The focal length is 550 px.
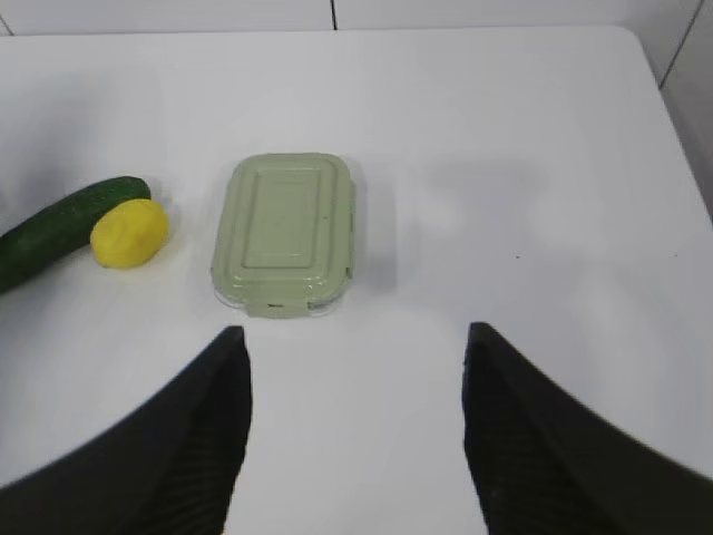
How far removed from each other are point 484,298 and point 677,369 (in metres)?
0.145

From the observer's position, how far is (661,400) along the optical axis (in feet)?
1.275

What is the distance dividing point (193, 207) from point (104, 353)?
0.151m

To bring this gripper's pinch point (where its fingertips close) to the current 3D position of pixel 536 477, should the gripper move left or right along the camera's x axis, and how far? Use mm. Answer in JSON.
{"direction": "right", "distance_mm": 27}

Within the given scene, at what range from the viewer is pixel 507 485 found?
93 mm

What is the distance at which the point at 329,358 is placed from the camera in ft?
1.387

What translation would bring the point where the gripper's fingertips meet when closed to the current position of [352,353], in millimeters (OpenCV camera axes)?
(-4, 57, 302)

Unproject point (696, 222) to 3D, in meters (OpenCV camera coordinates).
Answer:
(0.286, -0.021, 0.467)

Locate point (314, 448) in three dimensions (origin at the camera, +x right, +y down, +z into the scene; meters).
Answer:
(-0.031, 0.142, 0.387)

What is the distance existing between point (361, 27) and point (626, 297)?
16.34 inches

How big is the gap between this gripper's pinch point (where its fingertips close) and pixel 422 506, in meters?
0.285

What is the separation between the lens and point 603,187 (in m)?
0.493

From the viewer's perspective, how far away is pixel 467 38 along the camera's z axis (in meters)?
0.618

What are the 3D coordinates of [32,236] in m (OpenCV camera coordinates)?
(-0.270, -0.009, 0.457)

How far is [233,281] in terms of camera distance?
0.398m

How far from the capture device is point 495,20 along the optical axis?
0.622m

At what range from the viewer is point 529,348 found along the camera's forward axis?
415 millimetres

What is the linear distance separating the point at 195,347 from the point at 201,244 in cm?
9.9

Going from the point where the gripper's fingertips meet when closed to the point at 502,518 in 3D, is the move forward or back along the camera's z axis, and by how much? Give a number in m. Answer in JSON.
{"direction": "back", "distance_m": 0.024}

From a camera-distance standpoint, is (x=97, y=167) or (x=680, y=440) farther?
(x=97, y=167)

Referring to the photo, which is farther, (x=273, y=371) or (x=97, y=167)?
(x=97, y=167)

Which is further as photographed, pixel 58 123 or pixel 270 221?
pixel 58 123

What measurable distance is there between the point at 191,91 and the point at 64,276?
24.1 centimetres

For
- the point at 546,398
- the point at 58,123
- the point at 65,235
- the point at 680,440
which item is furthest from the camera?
the point at 58,123

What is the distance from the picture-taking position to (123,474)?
69 millimetres

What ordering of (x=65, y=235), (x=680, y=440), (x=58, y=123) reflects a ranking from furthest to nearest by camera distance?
(x=58, y=123)
(x=65, y=235)
(x=680, y=440)
